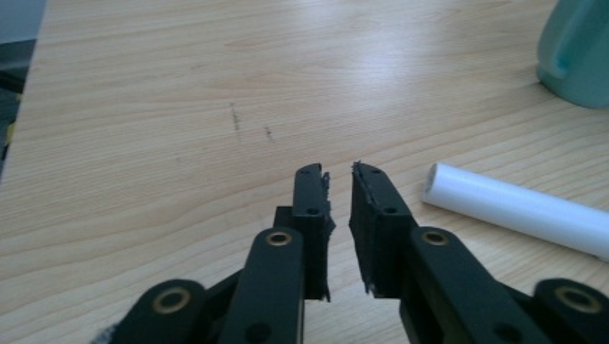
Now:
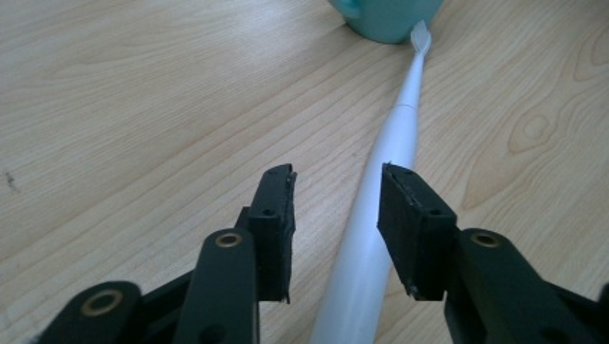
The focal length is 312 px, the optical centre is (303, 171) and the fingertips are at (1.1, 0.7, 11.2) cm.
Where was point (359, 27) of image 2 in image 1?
[557, 88]
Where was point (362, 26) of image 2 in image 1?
[561, 87]
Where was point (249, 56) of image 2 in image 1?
[447, 90]
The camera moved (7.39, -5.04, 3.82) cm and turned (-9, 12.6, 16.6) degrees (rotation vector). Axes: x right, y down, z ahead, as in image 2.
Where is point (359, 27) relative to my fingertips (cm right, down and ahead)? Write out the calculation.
Same point in image 1: (557, 88)
Lens distortion: small
With the camera's turn undone = (557, 88) rotated by (9, -12.6, -16.6) degrees = (435, -9)
Shift in x = 435 − 359 = 76 px
Pixels from centre = 435 − 303 = 132 px
Depth = (focal length × move right − pixels from centre × move ahead) ÷ shift = (312 × 7.39 − 132 × 3.82) ÷ 76 = (2305.68 − 504.24) ÷ 76 = 1801.44 ÷ 76 = 23.7 cm
Right of the camera ≈ 4.4 cm
Down from the camera ≈ -11.1 cm
Offset = (right, down, depth) − fingertips = (4.4, -11.1, 23.7) − (1.1, 0.7, 11.2) = (3.3, -11.8, 12.5) cm
If I closed now, would that point be between the fingertips? no
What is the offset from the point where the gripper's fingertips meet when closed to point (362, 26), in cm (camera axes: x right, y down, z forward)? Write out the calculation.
Same point in image 1: (561, 87)
Lens distortion: small
With the camera's turn undone = (561, 87) rotated by (9, -12.6, -16.6) degrees = (438, -10)
Shift in x = 438 − 362 = 76 px
Pixels from centre = 438 − 303 = 135 px
Depth = (focal length × move right − pixels from centre × move ahead) ÷ shift = (312 × 7.39 − 135 × 3.82) ÷ 76 = (2305.68 − 515.7) ÷ 76 = 1789.98 ÷ 76 = 23.6 cm
Right of the camera = (x − centre x) × depth ÷ focal length = (362 − 303) × 23.6 ÷ 312 = 4.5 cm
Down from the camera = (y − centre y) × depth ÷ focal length = (26 − 171) × 23.6 ÷ 312 = -11.0 cm
Offset = (right, down, depth) − fingertips = (4.5, -11.0, 23.6) − (1.1, 0.7, 11.2) = (3.4, -11.7, 12.4) cm
If I closed now, would that point be between the fingertips? no
